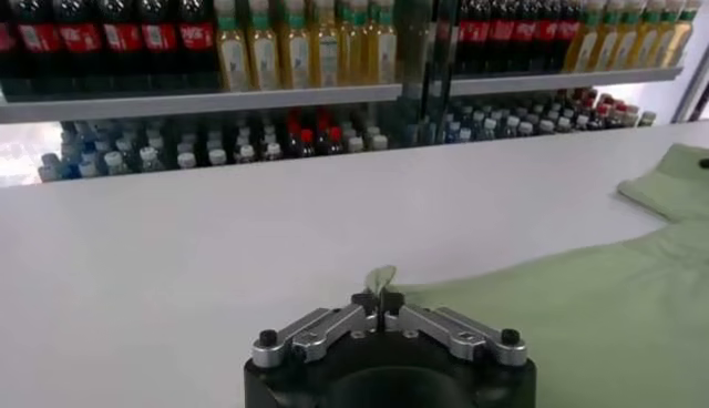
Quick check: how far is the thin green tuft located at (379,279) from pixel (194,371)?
12.2 centimetres
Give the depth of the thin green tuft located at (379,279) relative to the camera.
24.8 centimetres
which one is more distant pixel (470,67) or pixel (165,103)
pixel (470,67)
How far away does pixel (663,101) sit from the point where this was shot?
187.1 centimetres
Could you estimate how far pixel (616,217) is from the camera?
32.5 centimetres
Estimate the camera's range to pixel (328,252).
27.5 centimetres
